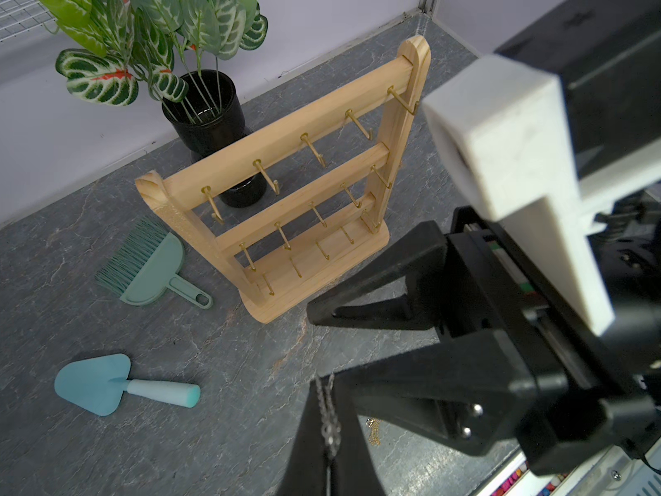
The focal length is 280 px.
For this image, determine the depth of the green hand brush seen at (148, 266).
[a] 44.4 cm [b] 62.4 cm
[a]
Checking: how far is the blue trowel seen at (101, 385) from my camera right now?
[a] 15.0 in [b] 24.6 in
[a]
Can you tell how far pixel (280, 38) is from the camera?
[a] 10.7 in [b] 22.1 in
[b]
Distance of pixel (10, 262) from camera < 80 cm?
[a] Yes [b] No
[a]
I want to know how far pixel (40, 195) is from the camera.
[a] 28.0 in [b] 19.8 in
[b]
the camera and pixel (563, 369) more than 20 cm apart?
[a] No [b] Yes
[a]
